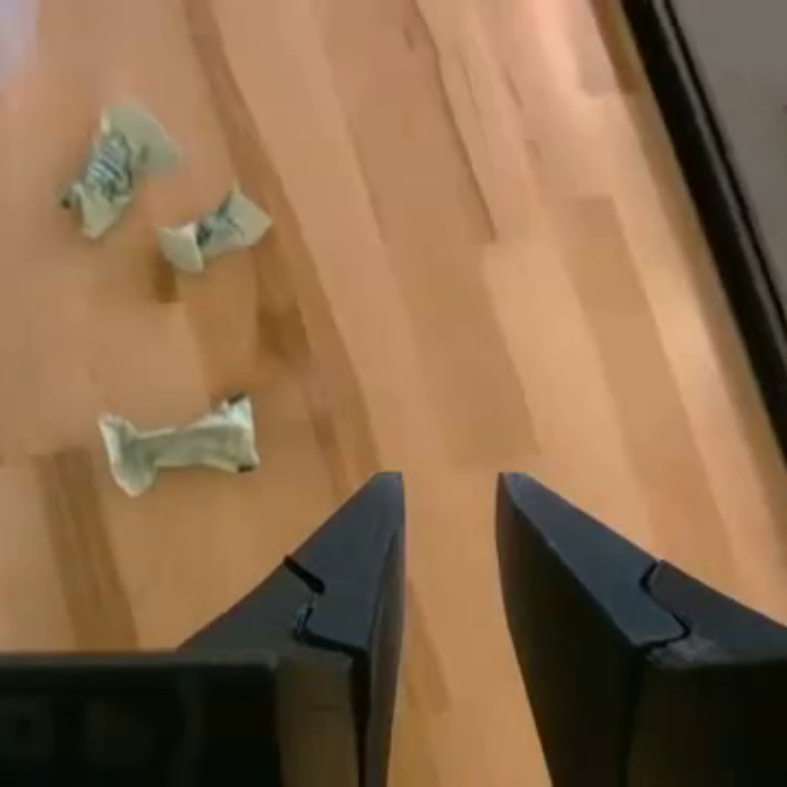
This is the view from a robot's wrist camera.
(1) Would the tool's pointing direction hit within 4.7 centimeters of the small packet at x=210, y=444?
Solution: no
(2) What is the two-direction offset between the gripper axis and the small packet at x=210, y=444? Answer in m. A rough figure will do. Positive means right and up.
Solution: [-0.08, -0.05]
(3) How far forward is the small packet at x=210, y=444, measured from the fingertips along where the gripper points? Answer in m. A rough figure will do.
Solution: 0.14
